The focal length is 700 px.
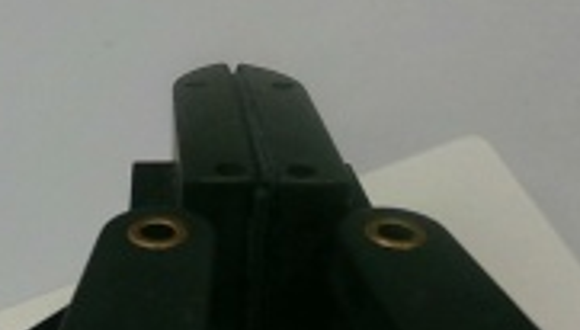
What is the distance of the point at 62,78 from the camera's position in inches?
8.28

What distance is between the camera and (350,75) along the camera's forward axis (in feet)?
0.648

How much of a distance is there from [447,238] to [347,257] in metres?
0.012

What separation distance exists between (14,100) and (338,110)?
100 mm

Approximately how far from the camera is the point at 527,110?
185 mm

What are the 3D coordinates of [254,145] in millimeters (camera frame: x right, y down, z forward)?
(-5, -3, 97)

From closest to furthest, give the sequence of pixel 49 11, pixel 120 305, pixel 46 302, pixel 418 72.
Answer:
1. pixel 120 305
2. pixel 46 302
3. pixel 418 72
4. pixel 49 11

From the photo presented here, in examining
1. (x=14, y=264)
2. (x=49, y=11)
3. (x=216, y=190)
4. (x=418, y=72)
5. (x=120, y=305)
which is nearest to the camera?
(x=120, y=305)

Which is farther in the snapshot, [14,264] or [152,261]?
[14,264]

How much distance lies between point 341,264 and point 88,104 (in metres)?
0.141

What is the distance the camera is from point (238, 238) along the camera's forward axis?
89 mm

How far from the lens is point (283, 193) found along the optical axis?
8.7 cm

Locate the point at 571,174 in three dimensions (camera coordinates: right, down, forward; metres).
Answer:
(0.064, 0.002, 0.173)

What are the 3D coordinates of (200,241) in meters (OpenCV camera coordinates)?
(-0.010, 0.009, 0.077)

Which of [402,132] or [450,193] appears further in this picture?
[402,132]

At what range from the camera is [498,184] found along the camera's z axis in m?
0.147

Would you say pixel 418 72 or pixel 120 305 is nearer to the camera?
pixel 120 305

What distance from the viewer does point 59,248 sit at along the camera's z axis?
17.5cm

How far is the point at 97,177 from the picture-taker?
7.33 inches

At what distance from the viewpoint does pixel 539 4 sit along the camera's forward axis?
20.5 cm

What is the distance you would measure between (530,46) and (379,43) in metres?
0.039

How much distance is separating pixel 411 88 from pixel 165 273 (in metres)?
0.133

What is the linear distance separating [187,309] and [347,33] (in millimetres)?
152
